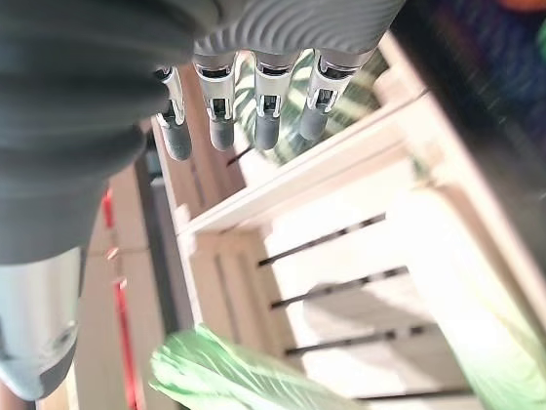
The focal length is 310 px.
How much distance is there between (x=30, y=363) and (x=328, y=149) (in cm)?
34.9

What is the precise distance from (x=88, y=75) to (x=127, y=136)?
13 mm

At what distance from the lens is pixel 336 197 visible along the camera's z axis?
494 mm

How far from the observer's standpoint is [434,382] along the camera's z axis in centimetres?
41.1

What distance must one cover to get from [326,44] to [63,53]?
0.066 metres

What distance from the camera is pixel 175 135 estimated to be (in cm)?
16.3

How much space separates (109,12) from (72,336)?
0.066m

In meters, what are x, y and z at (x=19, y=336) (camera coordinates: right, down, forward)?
(-0.050, 0.026, 0.055)

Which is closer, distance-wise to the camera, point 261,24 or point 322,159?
point 261,24

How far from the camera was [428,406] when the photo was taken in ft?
1.358

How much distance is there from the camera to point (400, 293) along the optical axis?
443 mm

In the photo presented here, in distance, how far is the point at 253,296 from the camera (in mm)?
528

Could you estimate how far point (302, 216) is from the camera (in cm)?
52.6

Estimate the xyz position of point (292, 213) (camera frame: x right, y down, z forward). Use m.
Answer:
(0.033, 0.015, 0.533)

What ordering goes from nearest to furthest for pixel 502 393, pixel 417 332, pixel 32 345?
pixel 32 345, pixel 502 393, pixel 417 332

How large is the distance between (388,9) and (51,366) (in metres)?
0.114

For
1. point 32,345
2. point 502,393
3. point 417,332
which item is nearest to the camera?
point 32,345

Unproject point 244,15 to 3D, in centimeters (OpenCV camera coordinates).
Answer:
(-0.6, -4.1, 6.8)

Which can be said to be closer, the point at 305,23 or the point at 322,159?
the point at 305,23

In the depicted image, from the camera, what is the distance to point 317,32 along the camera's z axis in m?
0.081

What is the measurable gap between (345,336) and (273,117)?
0.410 metres

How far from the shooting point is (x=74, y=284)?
0.061 meters

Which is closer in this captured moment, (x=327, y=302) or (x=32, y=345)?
(x=32, y=345)
